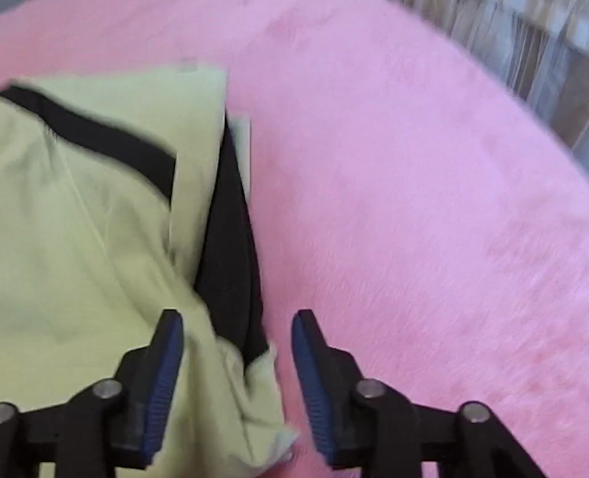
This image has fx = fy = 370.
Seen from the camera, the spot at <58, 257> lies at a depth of 18 centimeters.
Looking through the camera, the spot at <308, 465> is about 14 centimeters away.
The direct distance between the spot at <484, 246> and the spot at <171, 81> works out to 25 centimeters.
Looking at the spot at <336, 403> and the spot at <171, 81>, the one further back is the spot at <171, 81>.
